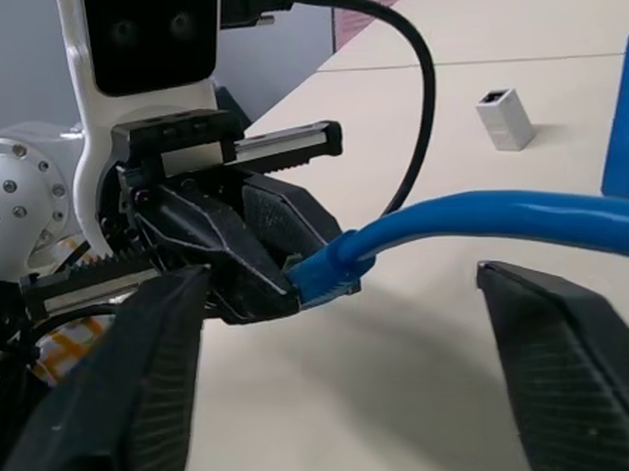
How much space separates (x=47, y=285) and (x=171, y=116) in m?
0.064

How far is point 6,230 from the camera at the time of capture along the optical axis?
0.236 m

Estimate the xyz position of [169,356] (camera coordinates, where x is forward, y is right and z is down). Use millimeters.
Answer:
(73, -19, 16)

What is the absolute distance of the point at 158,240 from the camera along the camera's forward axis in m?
0.147

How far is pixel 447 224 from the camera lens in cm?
8.0

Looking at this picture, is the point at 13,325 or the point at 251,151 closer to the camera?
the point at 251,151

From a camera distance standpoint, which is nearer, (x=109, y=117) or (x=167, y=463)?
(x=167, y=463)

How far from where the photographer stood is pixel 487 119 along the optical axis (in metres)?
0.332

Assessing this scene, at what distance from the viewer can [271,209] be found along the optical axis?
14.9 cm

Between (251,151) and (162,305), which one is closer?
(162,305)

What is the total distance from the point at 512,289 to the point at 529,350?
0.011 meters

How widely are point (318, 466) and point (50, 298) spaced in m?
0.140

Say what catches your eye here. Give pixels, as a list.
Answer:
- cable (509,220)

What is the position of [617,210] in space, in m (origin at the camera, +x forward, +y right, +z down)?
(0.065, 0.035, -0.003)

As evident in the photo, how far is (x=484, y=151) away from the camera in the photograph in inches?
13.91

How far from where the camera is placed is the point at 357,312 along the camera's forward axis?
303 mm

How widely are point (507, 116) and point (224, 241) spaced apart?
0.808 feet

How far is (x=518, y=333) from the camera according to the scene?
88 millimetres
